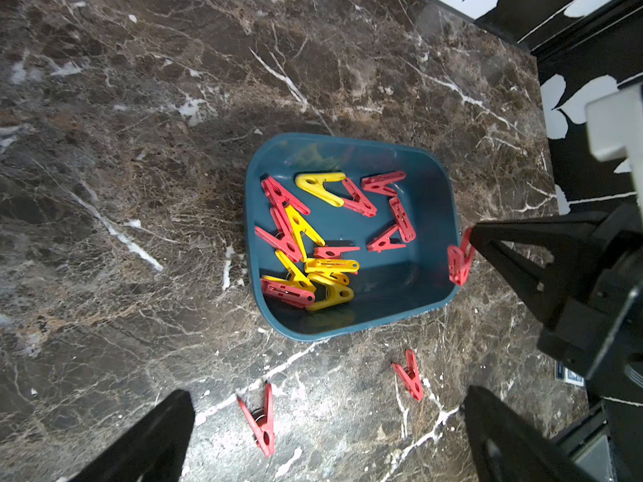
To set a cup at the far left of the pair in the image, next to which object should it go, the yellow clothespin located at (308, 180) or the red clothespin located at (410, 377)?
the yellow clothespin
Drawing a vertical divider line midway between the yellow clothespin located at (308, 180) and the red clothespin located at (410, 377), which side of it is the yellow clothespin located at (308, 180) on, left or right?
left
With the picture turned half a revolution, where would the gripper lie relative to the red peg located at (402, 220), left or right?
right
